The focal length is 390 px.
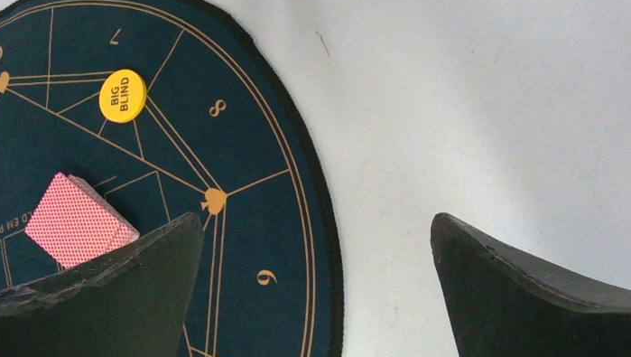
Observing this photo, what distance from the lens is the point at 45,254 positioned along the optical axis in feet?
1.20

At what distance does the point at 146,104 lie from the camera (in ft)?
1.17

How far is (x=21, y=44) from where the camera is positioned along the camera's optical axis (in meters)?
0.41

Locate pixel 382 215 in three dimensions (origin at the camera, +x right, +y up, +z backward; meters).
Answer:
(0.049, -0.027, -0.289)

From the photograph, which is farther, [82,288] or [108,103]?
[108,103]

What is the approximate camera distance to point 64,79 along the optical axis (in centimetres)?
38.8

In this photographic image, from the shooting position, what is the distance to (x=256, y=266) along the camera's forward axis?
0.30 m

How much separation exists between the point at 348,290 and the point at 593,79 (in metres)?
0.23

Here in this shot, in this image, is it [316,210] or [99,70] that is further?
[99,70]

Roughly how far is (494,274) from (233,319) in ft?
0.83

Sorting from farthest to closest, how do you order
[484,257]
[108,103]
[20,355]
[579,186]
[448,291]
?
[108,103]
[579,186]
[448,291]
[484,257]
[20,355]

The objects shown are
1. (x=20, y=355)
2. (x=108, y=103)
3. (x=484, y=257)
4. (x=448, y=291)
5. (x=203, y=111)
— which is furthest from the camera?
(x=108, y=103)

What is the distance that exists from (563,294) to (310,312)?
23.4 centimetres

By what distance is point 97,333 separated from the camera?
0.265 ft

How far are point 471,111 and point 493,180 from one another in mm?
52

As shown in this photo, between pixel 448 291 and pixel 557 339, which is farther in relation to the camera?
pixel 448 291

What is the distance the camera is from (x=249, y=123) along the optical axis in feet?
1.06

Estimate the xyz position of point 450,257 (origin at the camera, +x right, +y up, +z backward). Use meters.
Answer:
(0.044, -0.026, -0.127)

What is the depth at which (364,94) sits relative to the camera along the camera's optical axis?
304mm

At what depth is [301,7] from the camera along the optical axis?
12.99 inches

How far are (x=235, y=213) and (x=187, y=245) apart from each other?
185mm

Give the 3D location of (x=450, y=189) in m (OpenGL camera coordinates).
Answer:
(0.097, -0.008, -0.278)

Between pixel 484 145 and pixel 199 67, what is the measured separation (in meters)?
0.25
